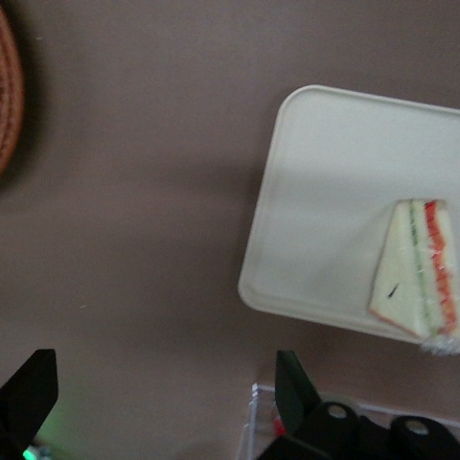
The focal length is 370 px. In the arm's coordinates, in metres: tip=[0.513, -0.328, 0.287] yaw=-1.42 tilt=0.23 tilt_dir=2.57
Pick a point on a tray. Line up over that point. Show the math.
Tray: pixel (351, 153)
Where the gripper would land: (222, 199)
Gap right in the picture: about 0.137 m
Gap up in the picture: about 0.054 m
Picture right, in the arm's axes = (cos(yaw), sin(yaw)) = (cos(-1.42), sin(-1.42)) = (0.150, -0.989)
Picture up, in the arm's axes = (-sin(yaw), cos(yaw)) = (0.989, 0.150)
Move = gap right * picture right + gap up * picture up = 0.137 * (0.150, -0.989) + 0.054 * (0.989, 0.150) = (0.074, -0.127) m
Goal = tip + move = (0.513, -0.328) + (0.074, -0.127) = (0.587, -0.455) m
Length of the move = sqrt(0.074^2 + (-0.127)^2) = 0.147 m
Lined up to begin with (within 0.02 m)? 0.147 >= 0.02, so no
